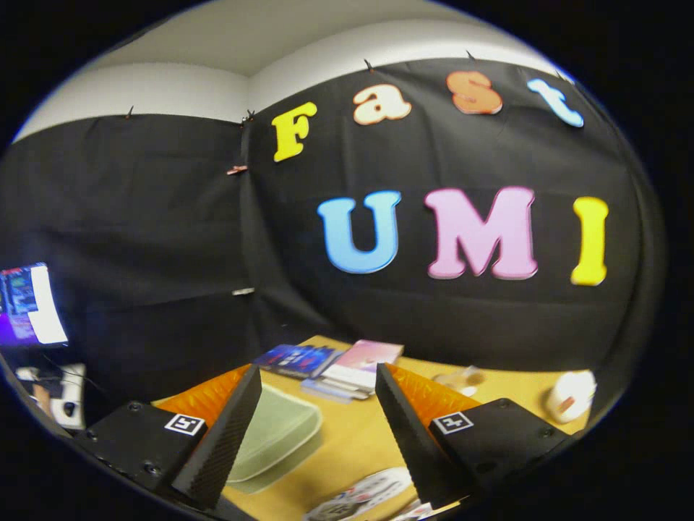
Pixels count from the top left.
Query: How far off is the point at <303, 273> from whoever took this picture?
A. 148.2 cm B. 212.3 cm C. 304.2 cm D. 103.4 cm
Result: D.
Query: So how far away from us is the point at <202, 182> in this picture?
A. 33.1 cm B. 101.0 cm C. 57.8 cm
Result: B.
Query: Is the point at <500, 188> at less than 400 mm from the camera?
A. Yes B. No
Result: B.
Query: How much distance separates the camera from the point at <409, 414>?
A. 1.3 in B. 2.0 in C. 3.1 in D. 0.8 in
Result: C.
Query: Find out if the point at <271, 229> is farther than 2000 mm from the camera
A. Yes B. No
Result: B.
